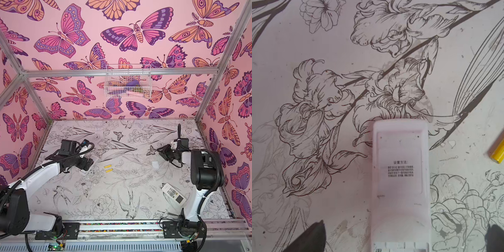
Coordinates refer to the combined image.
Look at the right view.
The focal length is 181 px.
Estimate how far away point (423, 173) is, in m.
0.171
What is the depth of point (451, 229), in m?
0.176
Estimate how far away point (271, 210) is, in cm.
18.7
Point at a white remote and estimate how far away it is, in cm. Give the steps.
Location: (400, 198)
Opposite edges: (370, 208), (430, 207)
Size in pixels = √((430 - 370)² + (208 - 207)²) = 60 px
Actual size ≈ 5.6 cm
Depth = focal length · actual size / size in pixels = 181 · 5.6 / 60 = 16.9 cm
